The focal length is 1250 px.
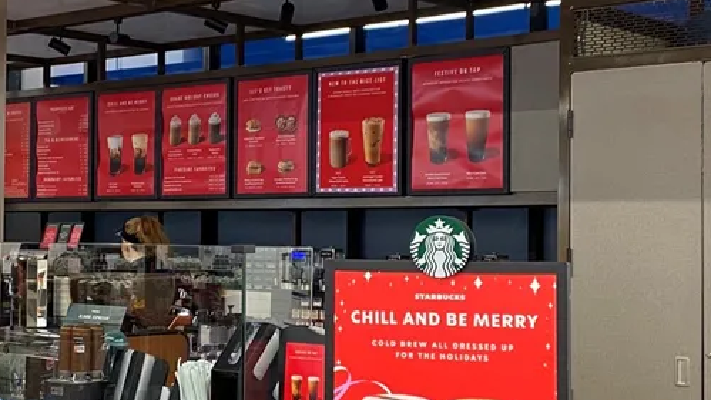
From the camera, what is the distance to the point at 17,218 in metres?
10.1

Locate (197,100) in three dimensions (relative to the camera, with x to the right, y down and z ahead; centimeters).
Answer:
(-107, -67, 844)

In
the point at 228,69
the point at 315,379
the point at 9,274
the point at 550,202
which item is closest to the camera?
the point at 315,379

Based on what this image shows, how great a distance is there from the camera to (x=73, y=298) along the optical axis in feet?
15.0

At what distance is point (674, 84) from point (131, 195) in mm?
4488

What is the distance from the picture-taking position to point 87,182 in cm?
909

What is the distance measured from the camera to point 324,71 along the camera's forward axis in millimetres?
7722

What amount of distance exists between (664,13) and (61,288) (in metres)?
2.89

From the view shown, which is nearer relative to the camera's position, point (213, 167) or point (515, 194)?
point (515, 194)

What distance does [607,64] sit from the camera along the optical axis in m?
5.67

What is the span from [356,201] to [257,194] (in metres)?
0.88

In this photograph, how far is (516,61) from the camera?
6.74 metres

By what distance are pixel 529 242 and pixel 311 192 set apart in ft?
4.81

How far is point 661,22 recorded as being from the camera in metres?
5.60

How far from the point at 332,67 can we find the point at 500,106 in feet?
4.25

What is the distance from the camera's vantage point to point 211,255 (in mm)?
4192

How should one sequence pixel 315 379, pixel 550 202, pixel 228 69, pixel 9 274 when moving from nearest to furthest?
pixel 315 379 < pixel 9 274 < pixel 550 202 < pixel 228 69

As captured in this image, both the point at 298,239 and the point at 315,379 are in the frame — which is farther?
the point at 298,239

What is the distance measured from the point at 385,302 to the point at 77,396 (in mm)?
1776

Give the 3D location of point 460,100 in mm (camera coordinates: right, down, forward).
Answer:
(585, -557, 7019)

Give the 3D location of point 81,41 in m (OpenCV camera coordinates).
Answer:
(-2.10, -1.21, 9.55)

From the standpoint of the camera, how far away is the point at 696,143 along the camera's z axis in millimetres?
5393

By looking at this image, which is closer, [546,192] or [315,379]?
[315,379]
